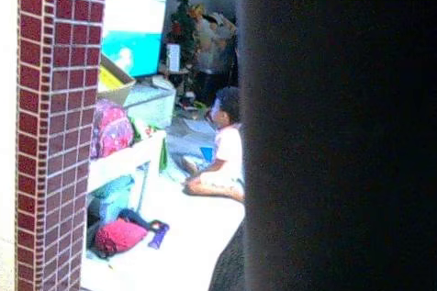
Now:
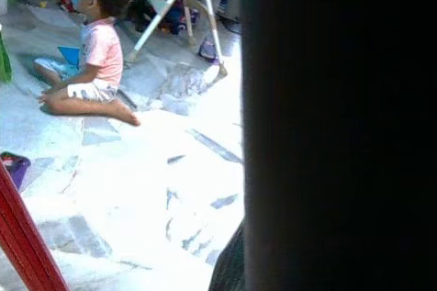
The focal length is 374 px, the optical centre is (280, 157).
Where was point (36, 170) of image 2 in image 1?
[172, 232]
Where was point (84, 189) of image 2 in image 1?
[202, 250]
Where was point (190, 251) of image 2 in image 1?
out of view
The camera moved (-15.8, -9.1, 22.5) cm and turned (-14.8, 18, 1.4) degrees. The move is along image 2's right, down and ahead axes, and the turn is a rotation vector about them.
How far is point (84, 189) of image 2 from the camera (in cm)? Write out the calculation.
In image 1: (202, 250)
Lens distortion: small
With the camera's turn undone = (202, 250) rotated by (14.8, -18, -1.4) degrees = (72, 160)
Shift in y = 160 − 189 = -29 px
Pixels from centre = 160 − 157 = 3 px
Depth = (focal length × move down − pixels from centre × move ahead) ÷ shift = (374 × (-9.1) − 3 × 22.5) ÷ (-29) = (-3403.4 − 67.5) ÷ (-29) = -3470.9 ÷ (-29) = 119.7 cm
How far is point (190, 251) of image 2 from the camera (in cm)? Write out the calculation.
In image 1: out of view, so can't triangulate
Estimated depth ≈ 111.7 cm
